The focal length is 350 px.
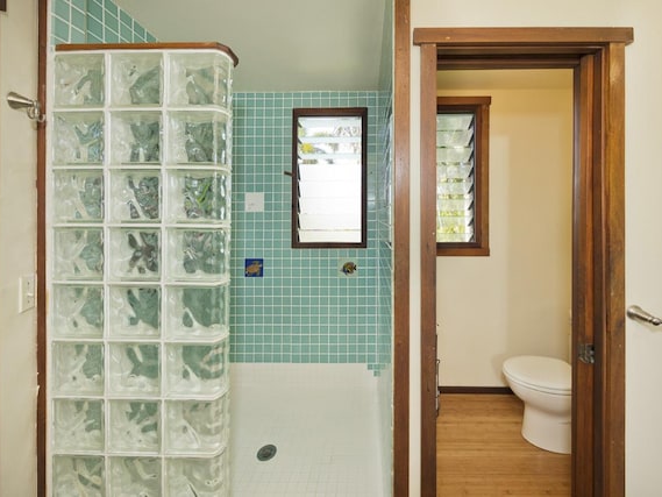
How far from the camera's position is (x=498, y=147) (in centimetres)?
258

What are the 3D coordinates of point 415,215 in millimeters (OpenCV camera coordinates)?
(285, -110, 1174)

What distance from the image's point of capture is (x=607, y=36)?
46.1 inches

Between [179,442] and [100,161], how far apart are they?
1.02 metres

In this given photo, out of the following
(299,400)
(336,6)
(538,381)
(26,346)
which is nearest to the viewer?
(26,346)

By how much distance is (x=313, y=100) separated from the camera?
8.06 feet

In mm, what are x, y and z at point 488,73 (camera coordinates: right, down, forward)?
(1024, -1141, 2283)

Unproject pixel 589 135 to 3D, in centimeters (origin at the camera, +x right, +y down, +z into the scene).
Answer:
(91, -40, 124)

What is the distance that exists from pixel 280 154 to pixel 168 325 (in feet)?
5.28

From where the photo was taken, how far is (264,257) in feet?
8.18

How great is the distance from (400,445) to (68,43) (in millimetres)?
1830

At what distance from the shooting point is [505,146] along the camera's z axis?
8.47ft

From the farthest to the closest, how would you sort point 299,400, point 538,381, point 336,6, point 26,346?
1. point 299,400
2. point 538,381
3. point 336,6
4. point 26,346

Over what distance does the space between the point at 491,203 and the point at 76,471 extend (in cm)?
275

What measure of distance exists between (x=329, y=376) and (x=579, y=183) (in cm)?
193

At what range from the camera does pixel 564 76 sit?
2.32 m

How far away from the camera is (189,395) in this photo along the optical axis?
118 cm

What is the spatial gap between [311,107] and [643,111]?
5.98ft

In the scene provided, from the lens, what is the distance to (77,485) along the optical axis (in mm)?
1208

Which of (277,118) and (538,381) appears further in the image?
(277,118)

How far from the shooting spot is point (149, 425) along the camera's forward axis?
47.2 inches

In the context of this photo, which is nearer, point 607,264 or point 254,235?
point 607,264

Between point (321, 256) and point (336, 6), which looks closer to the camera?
point (336, 6)
